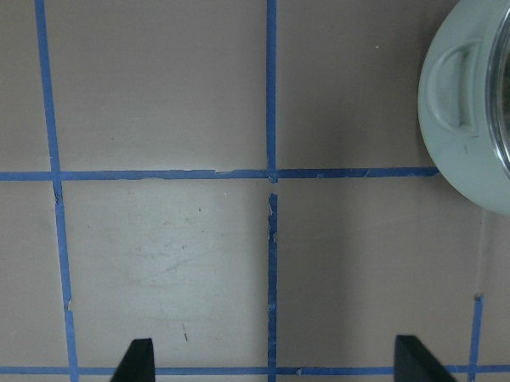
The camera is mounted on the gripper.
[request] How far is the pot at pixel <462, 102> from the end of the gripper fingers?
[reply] 259 mm.
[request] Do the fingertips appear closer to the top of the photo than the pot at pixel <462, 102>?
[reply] No.
